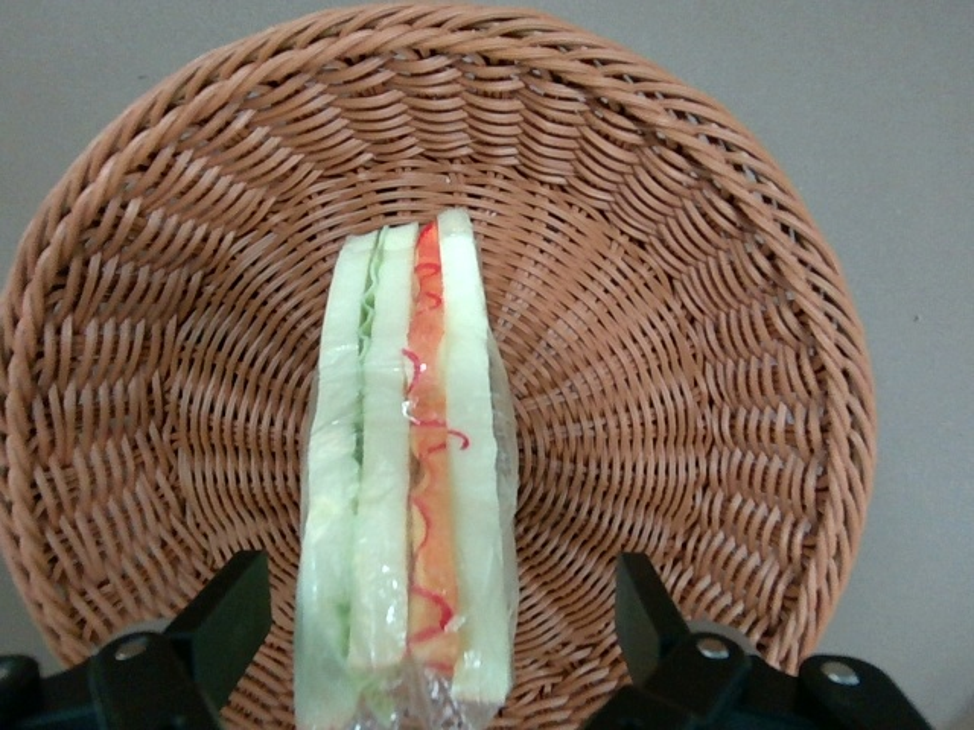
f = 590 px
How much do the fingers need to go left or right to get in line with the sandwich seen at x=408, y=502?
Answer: The arm's lateral step to align the jaws with the sandwich seen at x=408, y=502 is 0.008 metres left.
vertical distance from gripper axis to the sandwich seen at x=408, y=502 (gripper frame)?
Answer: Seen from the wrist camera, the sandwich seen at x=408, y=502 sits off the gripper axis vertically, at 0.025 metres up.
